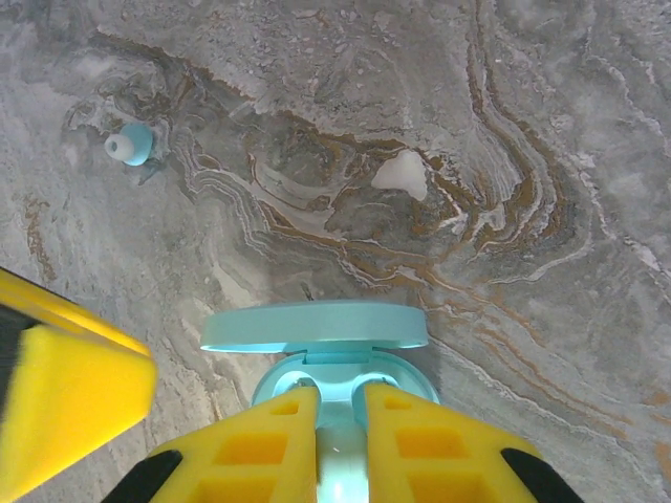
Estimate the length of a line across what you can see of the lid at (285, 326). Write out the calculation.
Real size ≈ 5.6 cm
Endpoints: (205, 328), (425, 325)
Apparent size = √((425 - 205)² + (328 - 325)²) = 220 px
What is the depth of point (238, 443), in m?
0.071
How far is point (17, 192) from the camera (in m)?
0.248
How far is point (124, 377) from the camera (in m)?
0.100
